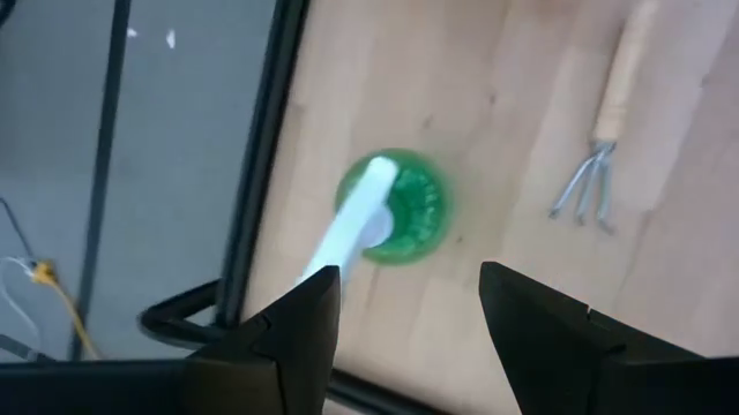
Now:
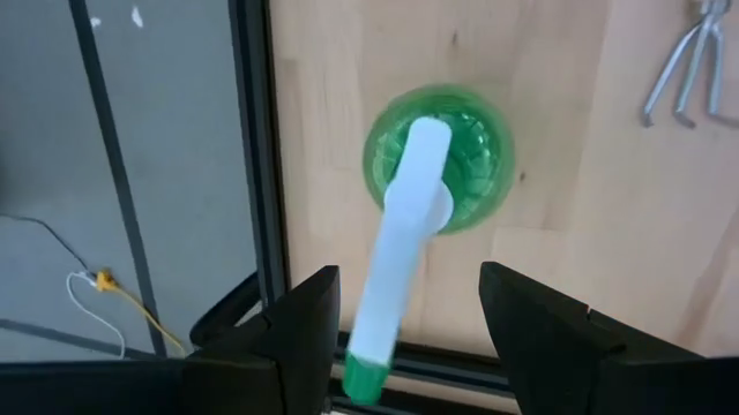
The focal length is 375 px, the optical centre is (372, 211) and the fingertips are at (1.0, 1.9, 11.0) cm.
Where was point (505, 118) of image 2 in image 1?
[452, 187]
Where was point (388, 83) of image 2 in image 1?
[370, 141]
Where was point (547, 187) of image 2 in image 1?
[477, 251]
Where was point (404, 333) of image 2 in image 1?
[337, 360]
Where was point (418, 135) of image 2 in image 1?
[374, 169]
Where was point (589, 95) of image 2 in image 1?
[517, 186]
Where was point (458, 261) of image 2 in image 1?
[396, 298]
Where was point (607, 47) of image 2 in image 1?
[534, 155]
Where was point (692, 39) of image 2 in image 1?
[590, 165]
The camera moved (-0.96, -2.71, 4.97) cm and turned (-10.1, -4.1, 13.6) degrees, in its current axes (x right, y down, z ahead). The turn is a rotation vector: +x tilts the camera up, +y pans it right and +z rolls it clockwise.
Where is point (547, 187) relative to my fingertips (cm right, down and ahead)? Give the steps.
Match in image 1: (477, 251)
Lens distortion: small
With the camera's turn undone = (477, 251) rotated by (10.1, 4.1, -13.6) degrees = (505, 156)
Disparity in x = 505 - 547 = -42 px
Pixels from centre = 505 - 372 = 133 px
Depth = (focal length * move right - pixels from centre * move ahead) / disparity = (375 * (-0.96) - 133 * 4.97) / (-42) = (-360 - 661.01) / (-42) = -1021.01 / (-42) = 24.3 cm
Right of the camera = (x - centre x) * depth / focal length = (547 - 372) * 24.3 / 375 = 11.3 cm
Down from the camera = (y - centre y) * depth / focal length = (187 - 211) * 24.3 / 375 = -1.6 cm
From the fingertips = (right, down, depth) - fingertips = (11.3, -1.6, 24.3) - (1.0, 1.9, 11.0) = (10.3, -3.5, 13.3) cm
Between the fingers? no
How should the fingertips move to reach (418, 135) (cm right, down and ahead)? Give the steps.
Match in image 1: (374, 169)
Lens distortion: small
With the camera's turn undone = (374, 169) rotated by (10.1, 4.1, -13.6) degrees = (383, 98)
Disparity in y = 98 - 135 = -37 px
Pixels from centre = 98 - 211 = -113 px
Depth = (focal length * move down - pixels from centre * move ahead) / disparity = (375 * (-2.71) - (-113) * 4.97) / (-37) = (-1016.25 - (-561.61)) / (-37) = -454.64 / (-37) = 12.3 cm
Right of the camera = (x - centre x) * depth / focal length = (418 - 372) * 12.3 / 375 = 1.5 cm
Down from the camera = (y - centre y) * depth / focal length = (135 - 211) * 12.3 / 375 = -2.5 cm
From the fingertips = (right, down, depth) - fingertips = (1.5, -2.5, 12.3) - (1.0, 1.9, 11.0) = (0.5, -4.4, 1.3) cm
Between the fingers? no
